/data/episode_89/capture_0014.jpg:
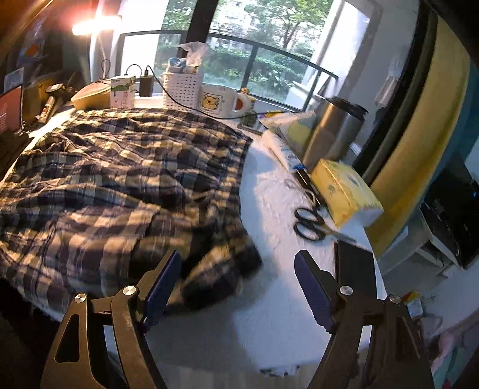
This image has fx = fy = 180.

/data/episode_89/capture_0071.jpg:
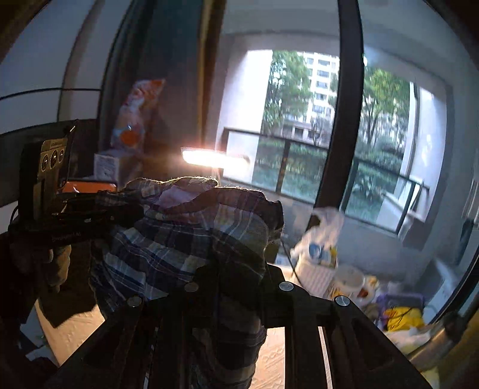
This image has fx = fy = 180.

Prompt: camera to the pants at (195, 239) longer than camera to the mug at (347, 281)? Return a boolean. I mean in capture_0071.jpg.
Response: False

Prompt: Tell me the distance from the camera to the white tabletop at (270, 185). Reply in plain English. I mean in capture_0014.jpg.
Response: Close to 0.296 m.

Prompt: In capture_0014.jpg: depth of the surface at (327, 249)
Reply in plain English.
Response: I'd estimate 0.228 m.

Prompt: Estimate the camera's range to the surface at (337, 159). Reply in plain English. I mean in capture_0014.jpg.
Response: About 0.315 m.

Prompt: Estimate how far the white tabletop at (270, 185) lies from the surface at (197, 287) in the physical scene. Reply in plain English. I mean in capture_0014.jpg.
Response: About 0.213 m apart.

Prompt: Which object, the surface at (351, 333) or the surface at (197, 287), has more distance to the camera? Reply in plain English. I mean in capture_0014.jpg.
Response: The surface at (197, 287), by depth.

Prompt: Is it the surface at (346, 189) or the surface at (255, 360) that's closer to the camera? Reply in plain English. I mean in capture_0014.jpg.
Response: The surface at (255, 360) sits closer.

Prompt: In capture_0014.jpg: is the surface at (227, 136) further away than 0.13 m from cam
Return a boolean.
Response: True

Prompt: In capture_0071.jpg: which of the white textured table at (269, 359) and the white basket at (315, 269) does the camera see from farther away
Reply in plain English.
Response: I think the white basket.

